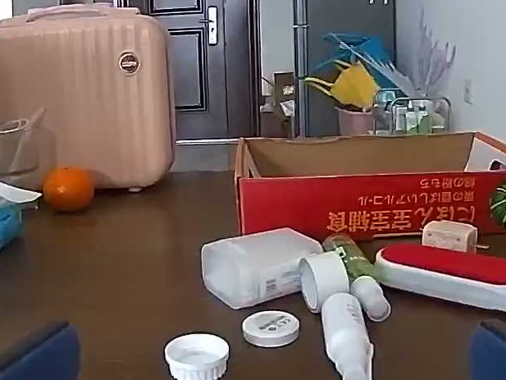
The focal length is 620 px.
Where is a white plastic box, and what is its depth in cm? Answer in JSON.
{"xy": [256, 268], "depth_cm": 47.6}
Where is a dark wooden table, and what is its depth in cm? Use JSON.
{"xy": [133, 252], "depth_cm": 60.8}
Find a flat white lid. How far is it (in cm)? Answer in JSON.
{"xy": [272, 330], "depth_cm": 42.8}
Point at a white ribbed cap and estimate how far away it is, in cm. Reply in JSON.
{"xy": [196, 359], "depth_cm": 37.9}
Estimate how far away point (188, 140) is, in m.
5.254
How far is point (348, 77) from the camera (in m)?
3.031
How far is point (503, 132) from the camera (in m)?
1.894
